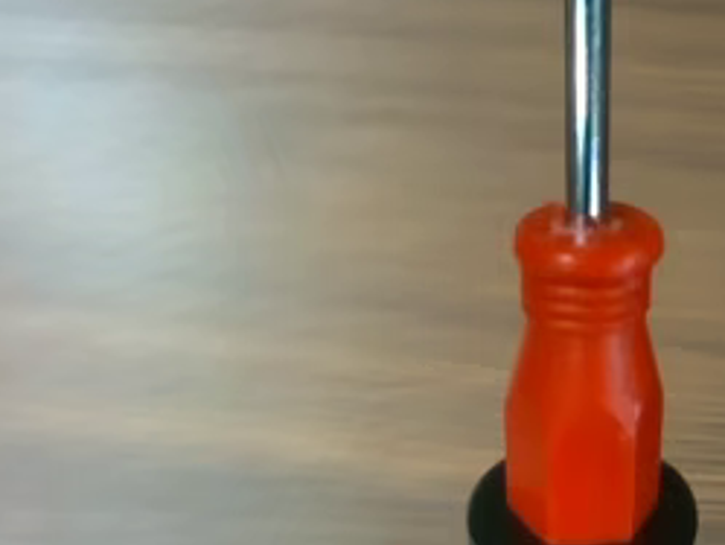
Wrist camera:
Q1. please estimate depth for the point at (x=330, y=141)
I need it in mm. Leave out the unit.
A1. 265

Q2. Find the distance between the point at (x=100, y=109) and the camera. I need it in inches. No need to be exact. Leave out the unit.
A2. 11

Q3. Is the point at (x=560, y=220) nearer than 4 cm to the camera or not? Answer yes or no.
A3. no

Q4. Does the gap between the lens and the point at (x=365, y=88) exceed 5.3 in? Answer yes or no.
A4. yes

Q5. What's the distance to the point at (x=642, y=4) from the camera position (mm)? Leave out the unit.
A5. 250

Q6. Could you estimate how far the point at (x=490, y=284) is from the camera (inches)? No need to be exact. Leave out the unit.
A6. 10

